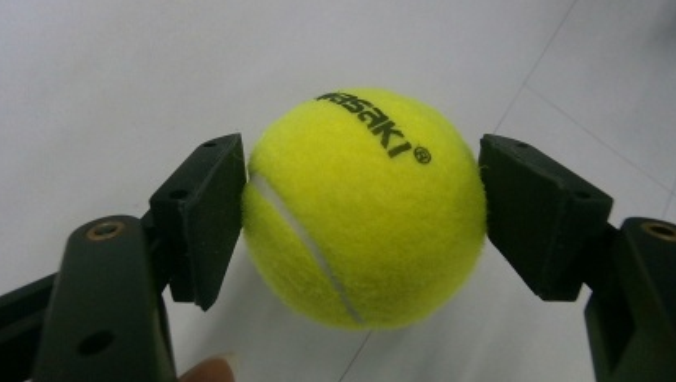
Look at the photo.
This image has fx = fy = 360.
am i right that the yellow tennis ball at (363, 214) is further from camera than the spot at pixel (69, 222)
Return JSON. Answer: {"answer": false}
